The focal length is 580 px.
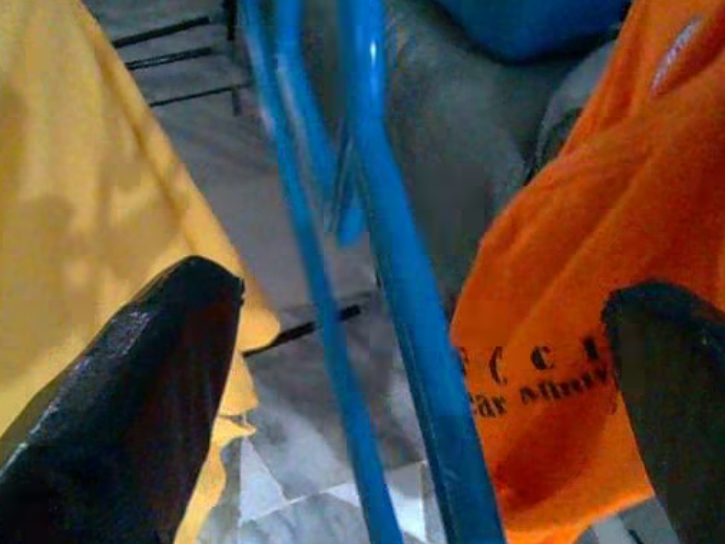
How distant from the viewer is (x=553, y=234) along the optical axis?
0.281 m

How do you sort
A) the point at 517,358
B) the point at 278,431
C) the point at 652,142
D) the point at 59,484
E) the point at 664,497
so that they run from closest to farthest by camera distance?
1. the point at 59,484
2. the point at 664,497
3. the point at 652,142
4. the point at 517,358
5. the point at 278,431

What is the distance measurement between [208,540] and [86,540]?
752mm

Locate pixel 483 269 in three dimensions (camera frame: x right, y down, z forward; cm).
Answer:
(6.8, -0.1, 32.5)

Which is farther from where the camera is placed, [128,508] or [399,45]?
[399,45]

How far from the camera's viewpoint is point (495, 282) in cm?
31.9

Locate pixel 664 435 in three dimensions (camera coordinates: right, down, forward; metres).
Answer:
(0.045, 0.024, 0.085)

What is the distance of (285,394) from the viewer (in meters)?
0.841

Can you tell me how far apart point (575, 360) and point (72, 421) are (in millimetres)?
274

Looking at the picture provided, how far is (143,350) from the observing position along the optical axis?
0.229ft

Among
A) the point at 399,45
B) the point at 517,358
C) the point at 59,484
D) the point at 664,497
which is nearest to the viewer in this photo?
the point at 59,484

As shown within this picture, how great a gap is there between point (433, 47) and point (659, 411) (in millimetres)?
597

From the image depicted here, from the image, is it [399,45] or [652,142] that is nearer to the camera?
[652,142]

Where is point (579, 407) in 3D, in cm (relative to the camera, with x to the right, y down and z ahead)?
(11.7, 7.3, 31.1)

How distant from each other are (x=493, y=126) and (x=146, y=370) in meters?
0.546

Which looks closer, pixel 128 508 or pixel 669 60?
pixel 128 508

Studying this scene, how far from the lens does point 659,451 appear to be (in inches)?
3.44

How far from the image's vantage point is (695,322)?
0.081 meters

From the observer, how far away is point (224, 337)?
0.094m

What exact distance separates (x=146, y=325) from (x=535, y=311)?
255mm

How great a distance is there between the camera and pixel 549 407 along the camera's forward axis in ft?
1.053

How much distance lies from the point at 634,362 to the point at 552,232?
7.72 inches

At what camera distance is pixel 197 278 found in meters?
0.089
